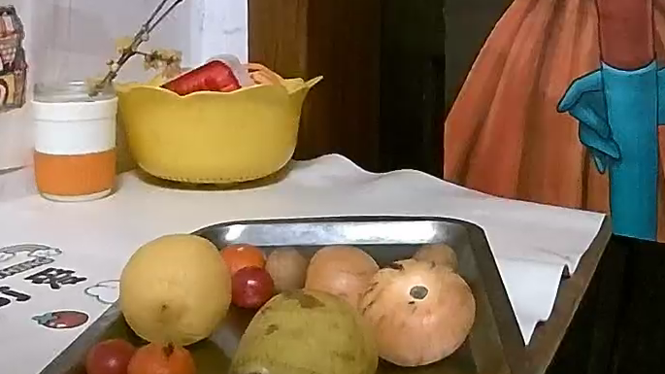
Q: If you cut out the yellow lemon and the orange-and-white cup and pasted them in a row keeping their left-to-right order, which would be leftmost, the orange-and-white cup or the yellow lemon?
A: the orange-and-white cup
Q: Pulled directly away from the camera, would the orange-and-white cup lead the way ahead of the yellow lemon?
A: yes
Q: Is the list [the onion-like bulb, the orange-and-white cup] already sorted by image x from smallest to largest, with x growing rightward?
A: no
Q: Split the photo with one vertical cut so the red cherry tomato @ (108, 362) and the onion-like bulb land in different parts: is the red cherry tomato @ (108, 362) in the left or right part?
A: left
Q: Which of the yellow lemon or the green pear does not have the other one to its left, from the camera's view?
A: the yellow lemon
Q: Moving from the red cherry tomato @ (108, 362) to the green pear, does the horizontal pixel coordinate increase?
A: yes
